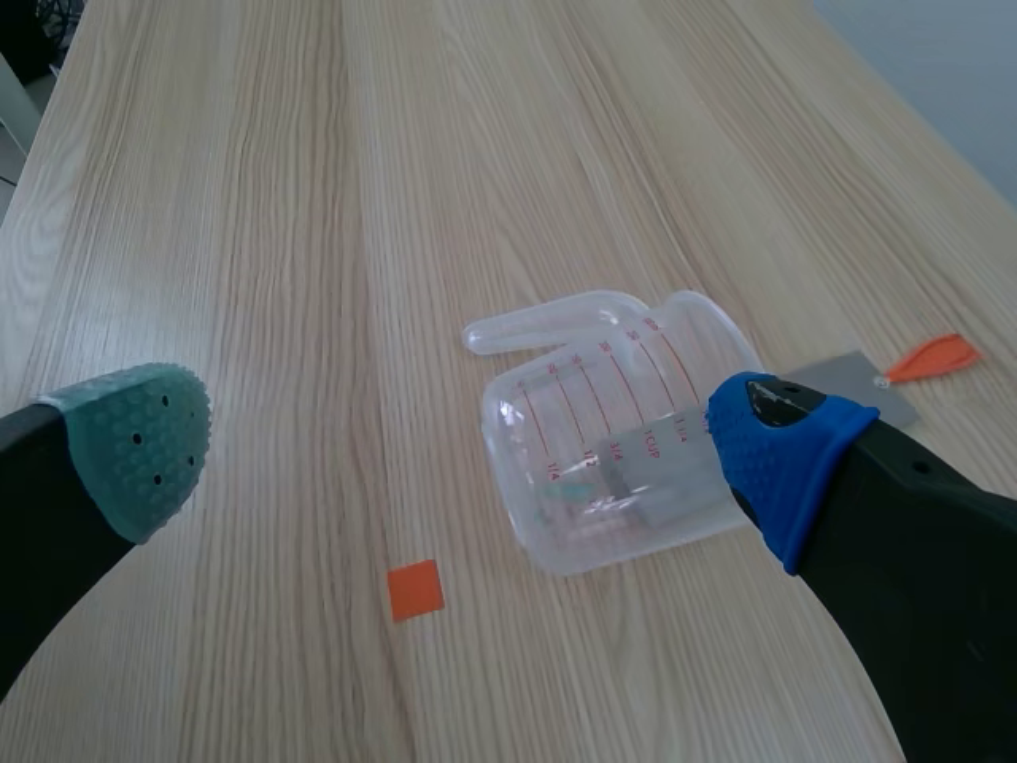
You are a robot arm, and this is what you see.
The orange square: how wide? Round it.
2 centimetres
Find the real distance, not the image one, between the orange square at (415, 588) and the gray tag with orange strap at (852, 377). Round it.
23 centimetres
